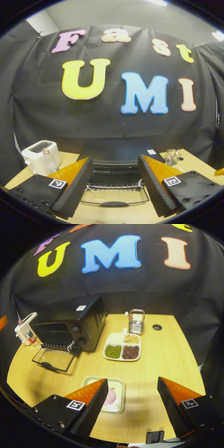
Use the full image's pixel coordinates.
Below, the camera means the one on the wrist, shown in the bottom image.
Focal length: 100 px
Question: Does the camera see the small white dish @ (118, 398) at a greater distance than the electric oven @ (68, 323)? Return a boolean.
Answer: False

Question: What's the spatial distance between the table @ (161, 354) and the oven door @ (53, 358)?
Answer: ~21.1 inches

Question: Tell me the distance from the camera to the oven door @ (53, 358).
Answer: ~17.9 inches

Question: Please tell me the depth of the table @ (161, 354) as seen from the camera.
Answer: ~14.9 inches

